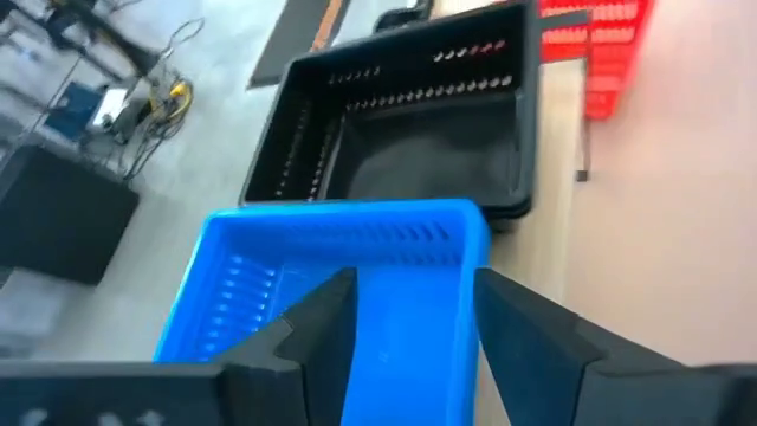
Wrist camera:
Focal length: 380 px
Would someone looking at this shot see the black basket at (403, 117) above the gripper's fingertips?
Yes.
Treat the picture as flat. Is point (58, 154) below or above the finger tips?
Point (58, 154) appears above the finger tips in the picture.
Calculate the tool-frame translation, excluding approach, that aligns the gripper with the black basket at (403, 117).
The gripper should go 0.5cm to the right and 2.8cm up.
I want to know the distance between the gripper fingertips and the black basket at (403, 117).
Distance is 18.9cm.
